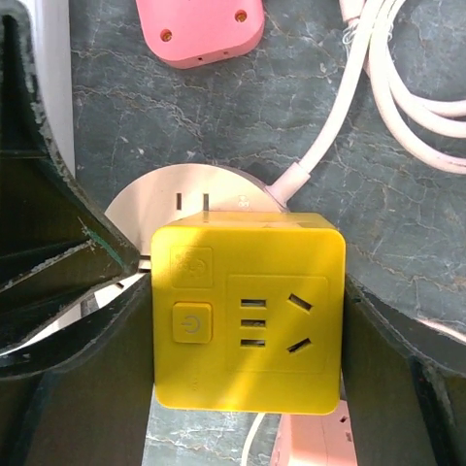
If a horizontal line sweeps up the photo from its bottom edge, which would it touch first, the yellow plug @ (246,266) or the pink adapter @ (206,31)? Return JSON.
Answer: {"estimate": "the yellow plug"}
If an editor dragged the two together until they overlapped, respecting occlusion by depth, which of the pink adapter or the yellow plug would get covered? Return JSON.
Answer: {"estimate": "the pink adapter"}
